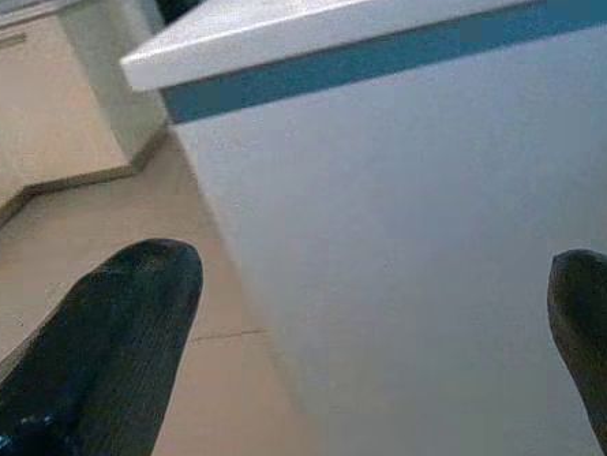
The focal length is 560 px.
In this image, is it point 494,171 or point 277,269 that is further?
point 277,269

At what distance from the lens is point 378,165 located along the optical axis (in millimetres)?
568

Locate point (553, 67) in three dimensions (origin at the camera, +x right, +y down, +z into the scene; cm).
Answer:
(22.4, -14.4, 48.5)

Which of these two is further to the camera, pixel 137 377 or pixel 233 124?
pixel 233 124

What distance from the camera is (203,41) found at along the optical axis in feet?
1.671

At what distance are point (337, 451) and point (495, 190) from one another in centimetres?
51.5

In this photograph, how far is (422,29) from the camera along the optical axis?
1.585 ft

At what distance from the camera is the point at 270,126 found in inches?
22.05

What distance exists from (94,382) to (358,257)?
582mm

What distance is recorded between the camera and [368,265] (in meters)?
0.645

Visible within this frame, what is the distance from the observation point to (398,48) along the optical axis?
49.6 centimetres

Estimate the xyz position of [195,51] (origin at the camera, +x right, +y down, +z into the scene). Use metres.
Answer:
(-0.098, -0.162, 0.515)

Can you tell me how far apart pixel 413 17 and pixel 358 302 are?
0.346m

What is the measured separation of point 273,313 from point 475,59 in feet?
1.281

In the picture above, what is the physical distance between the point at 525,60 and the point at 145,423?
0.495m

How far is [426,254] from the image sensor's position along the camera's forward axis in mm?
624

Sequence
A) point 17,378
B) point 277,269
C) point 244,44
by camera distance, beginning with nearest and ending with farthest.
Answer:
point 17,378 < point 244,44 < point 277,269

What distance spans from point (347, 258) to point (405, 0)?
0.292 m

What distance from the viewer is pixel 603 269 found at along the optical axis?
0.284 ft

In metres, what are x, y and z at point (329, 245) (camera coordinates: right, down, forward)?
(0.030, 0.019, 0.636)

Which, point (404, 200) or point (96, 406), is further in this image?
point (404, 200)

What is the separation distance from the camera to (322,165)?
0.577m

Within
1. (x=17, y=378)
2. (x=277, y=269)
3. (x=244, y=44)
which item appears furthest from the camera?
(x=277, y=269)
